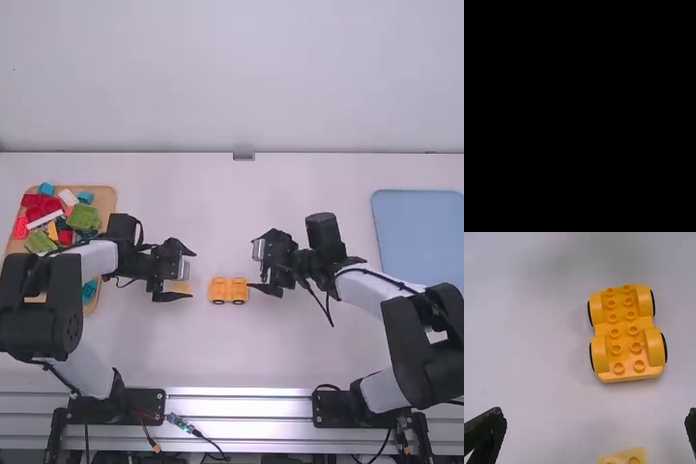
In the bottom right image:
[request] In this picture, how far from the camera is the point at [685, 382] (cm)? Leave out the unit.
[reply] 15.0
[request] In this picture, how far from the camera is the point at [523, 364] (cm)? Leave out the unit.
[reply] 20.2
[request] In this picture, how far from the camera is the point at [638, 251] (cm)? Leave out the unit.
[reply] 23.4
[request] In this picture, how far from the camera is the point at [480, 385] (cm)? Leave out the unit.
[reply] 20.5
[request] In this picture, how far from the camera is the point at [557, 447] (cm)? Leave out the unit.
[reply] 15.5
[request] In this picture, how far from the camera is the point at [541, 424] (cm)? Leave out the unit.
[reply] 16.7
